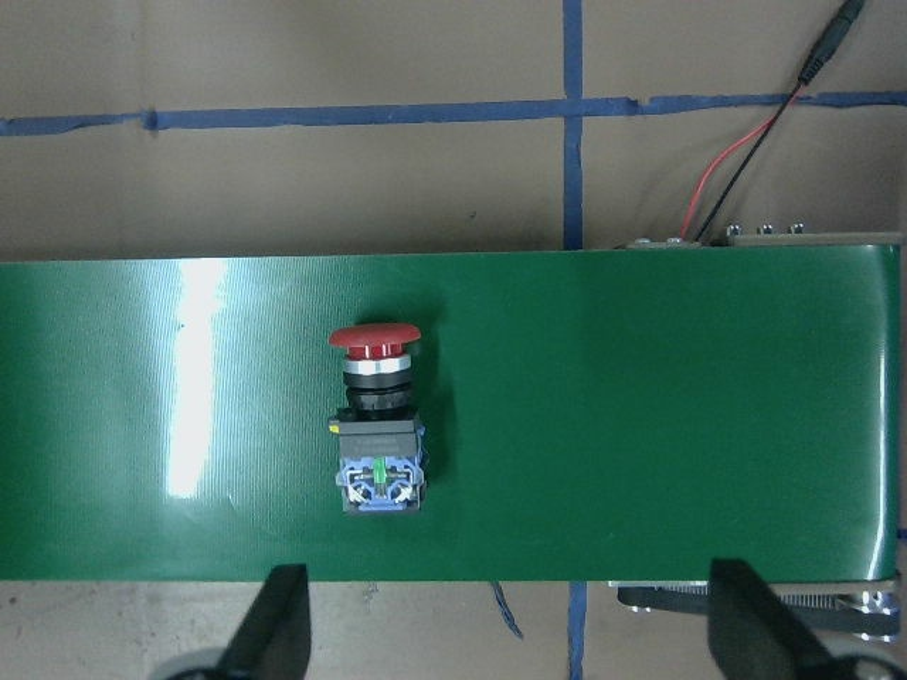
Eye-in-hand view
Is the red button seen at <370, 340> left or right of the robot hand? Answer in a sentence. With respect to the fingers, the red button seen at <370, 340> is located on the left.
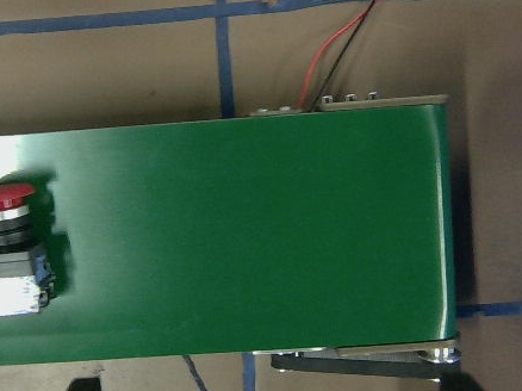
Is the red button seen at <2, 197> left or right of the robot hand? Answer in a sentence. With respect to the fingers, the red button seen at <2, 197> is located on the left.
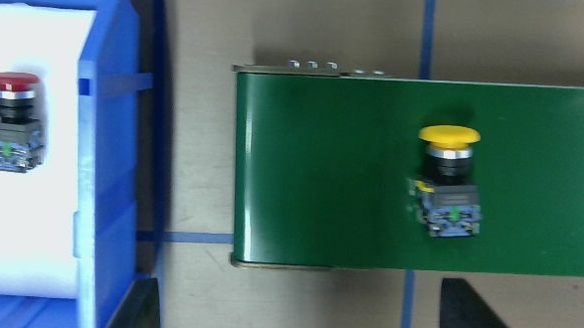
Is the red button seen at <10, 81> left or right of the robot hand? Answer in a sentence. With respect to the fingers, the red button seen at <10, 81> is located on the left.
